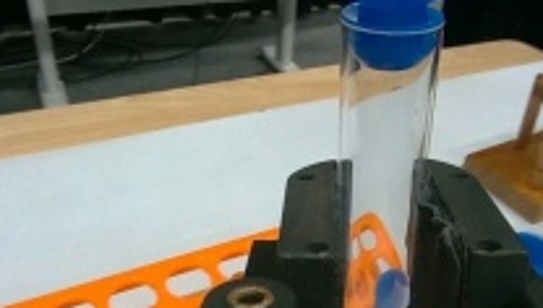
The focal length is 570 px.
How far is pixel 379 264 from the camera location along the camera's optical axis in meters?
0.080

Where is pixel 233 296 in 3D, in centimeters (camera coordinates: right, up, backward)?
(-0.5, -1.8, -7.1)

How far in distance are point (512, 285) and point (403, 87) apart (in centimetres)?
3.0

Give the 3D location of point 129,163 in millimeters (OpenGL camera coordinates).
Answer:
(-93, -7, -385)

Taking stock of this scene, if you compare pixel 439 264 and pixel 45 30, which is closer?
pixel 439 264

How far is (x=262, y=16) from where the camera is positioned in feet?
7.957

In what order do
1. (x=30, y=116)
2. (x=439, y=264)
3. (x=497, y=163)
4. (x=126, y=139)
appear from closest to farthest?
(x=439, y=264) → (x=497, y=163) → (x=126, y=139) → (x=30, y=116)

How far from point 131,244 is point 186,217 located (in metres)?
0.036

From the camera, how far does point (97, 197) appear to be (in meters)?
0.353

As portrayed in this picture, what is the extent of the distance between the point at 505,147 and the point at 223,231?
214 millimetres

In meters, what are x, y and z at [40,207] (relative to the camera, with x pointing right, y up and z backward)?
(-0.134, -0.032, -0.342)

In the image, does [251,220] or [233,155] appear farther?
[233,155]

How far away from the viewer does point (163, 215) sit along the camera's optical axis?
13.44 inches

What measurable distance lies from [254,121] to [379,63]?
1.235 feet

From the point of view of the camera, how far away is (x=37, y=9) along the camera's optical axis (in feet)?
5.216

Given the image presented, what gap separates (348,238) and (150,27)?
7.427 ft

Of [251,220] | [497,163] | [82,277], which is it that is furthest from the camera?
[497,163]

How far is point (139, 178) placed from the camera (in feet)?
1.216

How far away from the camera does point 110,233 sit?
0.325 metres

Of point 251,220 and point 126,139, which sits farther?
point 126,139

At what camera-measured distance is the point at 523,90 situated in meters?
0.521

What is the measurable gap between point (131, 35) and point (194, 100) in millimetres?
1771

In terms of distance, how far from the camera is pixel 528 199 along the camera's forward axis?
0.349m
